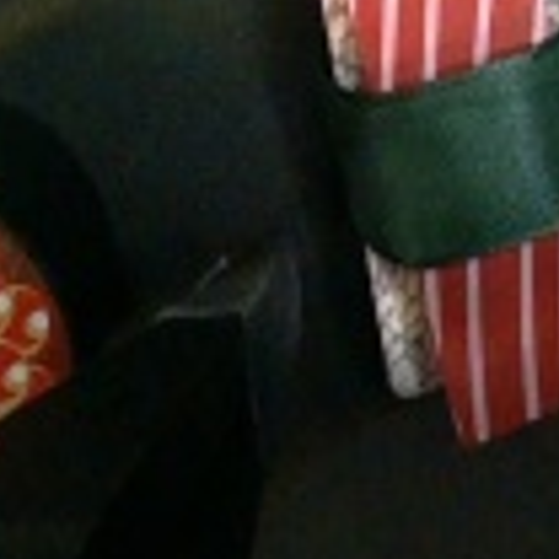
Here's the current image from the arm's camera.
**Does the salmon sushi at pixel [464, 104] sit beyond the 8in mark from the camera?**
Nope.

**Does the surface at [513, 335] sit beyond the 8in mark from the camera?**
Nope.

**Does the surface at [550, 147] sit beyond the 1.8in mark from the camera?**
Yep.

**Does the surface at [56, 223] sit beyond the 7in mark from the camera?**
Nope.

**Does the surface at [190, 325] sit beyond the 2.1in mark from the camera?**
Yep.

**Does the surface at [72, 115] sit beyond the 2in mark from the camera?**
Yep.

